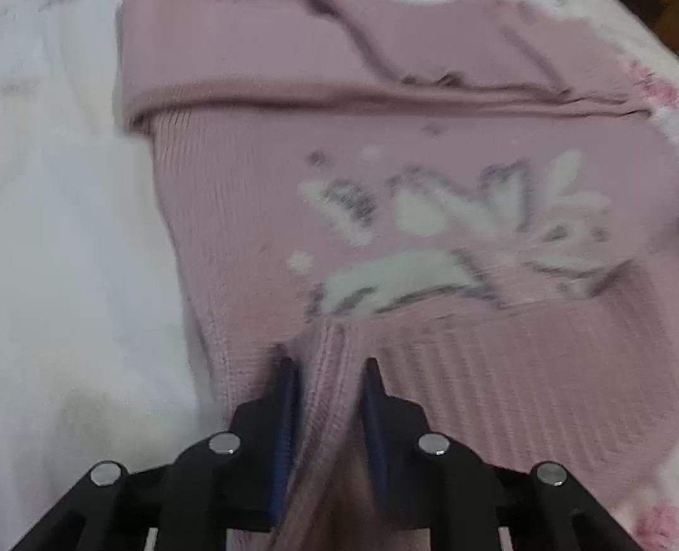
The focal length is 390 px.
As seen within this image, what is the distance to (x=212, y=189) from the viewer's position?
0.523ft

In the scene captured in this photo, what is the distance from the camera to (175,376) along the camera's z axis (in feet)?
0.40

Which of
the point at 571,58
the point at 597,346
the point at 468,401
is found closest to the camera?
the point at 468,401

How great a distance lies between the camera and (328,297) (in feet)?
0.46

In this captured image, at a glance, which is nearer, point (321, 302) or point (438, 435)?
point (438, 435)

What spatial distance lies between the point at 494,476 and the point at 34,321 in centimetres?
16.0

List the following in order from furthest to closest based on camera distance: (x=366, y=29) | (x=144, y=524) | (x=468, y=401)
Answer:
(x=366, y=29) → (x=468, y=401) → (x=144, y=524)

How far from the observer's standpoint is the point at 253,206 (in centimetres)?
15.8

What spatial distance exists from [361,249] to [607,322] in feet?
0.41

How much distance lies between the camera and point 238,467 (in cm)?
7.3

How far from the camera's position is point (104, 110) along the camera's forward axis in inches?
6.69

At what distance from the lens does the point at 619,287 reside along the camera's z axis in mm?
171

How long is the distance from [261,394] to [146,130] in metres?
0.14

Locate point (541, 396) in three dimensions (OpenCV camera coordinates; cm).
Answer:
(7.8, 4.6, 13.0)

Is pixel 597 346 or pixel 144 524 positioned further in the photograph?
pixel 597 346

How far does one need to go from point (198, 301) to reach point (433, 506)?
105mm

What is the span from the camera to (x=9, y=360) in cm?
10.7

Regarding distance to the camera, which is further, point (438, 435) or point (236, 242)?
point (236, 242)

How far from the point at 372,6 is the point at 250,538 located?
0.36m

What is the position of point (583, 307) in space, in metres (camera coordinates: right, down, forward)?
(0.116, 0.015, 0.159)

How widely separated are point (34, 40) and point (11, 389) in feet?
0.87

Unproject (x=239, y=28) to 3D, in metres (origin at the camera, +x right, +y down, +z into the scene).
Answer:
(-0.069, -0.173, 0.227)

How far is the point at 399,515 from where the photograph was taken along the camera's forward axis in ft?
0.21
